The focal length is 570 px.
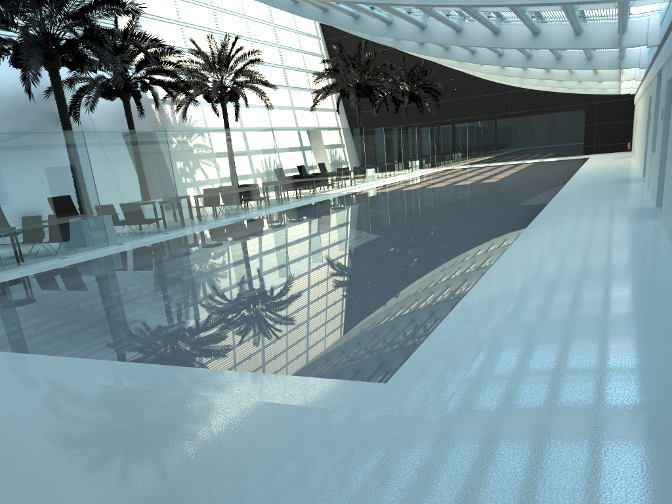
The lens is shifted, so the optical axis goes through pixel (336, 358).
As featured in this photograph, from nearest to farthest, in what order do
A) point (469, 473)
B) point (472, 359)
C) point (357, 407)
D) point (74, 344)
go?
point (469, 473)
point (357, 407)
point (472, 359)
point (74, 344)

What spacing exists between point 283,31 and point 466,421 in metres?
38.2

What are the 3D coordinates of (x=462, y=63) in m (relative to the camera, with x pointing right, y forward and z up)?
(5.69, 25.78, 13.30)

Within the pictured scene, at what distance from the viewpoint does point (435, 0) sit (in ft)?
30.2

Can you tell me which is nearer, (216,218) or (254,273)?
(254,273)

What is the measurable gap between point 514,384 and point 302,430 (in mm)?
1479

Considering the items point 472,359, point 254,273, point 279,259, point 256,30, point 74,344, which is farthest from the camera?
point 256,30

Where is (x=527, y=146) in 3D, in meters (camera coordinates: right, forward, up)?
(12.07, 36.10, 13.36)

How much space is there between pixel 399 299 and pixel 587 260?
8.71 feet

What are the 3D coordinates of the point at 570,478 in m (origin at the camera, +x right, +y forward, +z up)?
(1.14, 2.78, -0.58)

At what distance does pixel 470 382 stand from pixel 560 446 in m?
1.01

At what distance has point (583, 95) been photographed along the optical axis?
3505 cm

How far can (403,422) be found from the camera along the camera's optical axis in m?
3.51

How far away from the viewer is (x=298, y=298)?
7.08m

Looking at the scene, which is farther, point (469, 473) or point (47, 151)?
point (47, 151)

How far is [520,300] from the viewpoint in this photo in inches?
231

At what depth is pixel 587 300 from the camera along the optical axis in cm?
563

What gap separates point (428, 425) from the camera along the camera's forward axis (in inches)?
136

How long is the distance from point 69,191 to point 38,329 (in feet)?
24.1

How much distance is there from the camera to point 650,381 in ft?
12.2

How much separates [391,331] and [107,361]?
106 inches

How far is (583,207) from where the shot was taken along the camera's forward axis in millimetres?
12242

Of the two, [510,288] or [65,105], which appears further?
[65,105]
